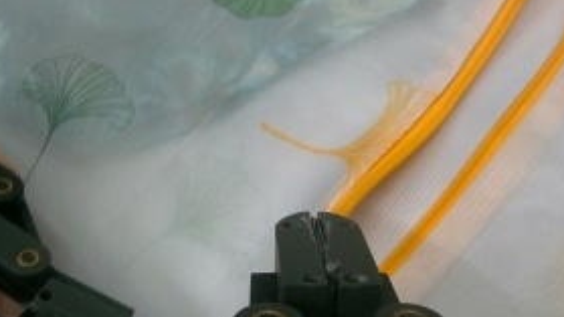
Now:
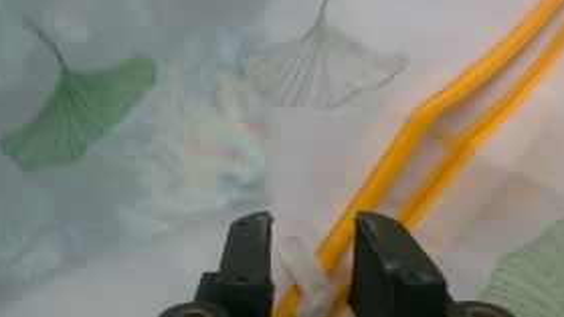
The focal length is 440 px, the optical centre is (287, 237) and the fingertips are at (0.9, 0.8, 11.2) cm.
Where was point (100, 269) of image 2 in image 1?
[314, 69]
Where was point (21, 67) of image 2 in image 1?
out of view
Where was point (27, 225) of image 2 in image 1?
[239, 55]
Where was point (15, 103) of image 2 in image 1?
out of view
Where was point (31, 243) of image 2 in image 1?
[248, 65]
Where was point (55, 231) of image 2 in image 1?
[266, 53]
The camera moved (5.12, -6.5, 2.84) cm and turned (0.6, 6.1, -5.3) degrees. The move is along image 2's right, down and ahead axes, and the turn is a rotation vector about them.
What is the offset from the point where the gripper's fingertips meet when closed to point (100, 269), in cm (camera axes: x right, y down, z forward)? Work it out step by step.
Match in image 1: (314, 69)
Lens distortion: small
Corrected for the turn = (314, 69) rotated by (-0.6, -6.1, 5.3) degrees = (282, 76)
Shift in y = 76 - 269 = -193 px
Pixels from centre = 76 - 237 = -161 px
Depth = (focal length · move down - pixels from centre · move ahead) / shift = (440 · (-6.5) - (-161) · 2.84) / (-193) = (-2860 - (-457.24)) / (-193) = -2402.76 / (-193) = 12.4 cm
Right of the camera = (x - centre x) · depth / focal length = (100 - 287) · 12.4 / 440 = -5.3 cm
Down from the camera = (y - centre y) · depth / focal length = (269 - 237) · 12.4 / 440 = 0.9 cm
From the fingertips = (right, down, depth) - fingertips = (-5.3, 0.9, 12.4) - (0.9, 0.8, 11.2) = (-6.2, 0.1, 1.2) cm
Between the fingers? no
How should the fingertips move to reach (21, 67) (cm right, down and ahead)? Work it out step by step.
Match in image 1: out of view, so can't triangulate
Depth ≈ 15.1 cm
Right of the camera = (x - centre x) · depth / focal length = (21 - 287) · 15.1 / 440 = -9.1 cm
Down from the camera = (y - centre y) · depth / focal length = (67 - 237) · 15.1 / 440 = -5.8 cm
From the fingertips = (right, down, depth) - fingertips = (-9.1, -5.8, 15.1) - (0.9, 0.8, 11.2) = (-10.0, -6.6, 3.9) cm
Between the fingers? no
